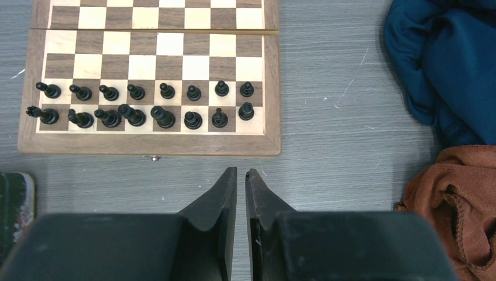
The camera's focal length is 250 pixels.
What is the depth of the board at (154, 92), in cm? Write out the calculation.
True size ≈ 28.6 cm
Endpoints: (23, 92), (279, 92)
Size in the image = 279 − 23 = 256 px
Depth = focal length × true size ÷ size in the image = 250 × 28.6 ÷ 256 = 27.9 cm
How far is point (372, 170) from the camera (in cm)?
31.0
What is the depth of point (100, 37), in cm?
28.9
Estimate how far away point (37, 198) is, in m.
0.286
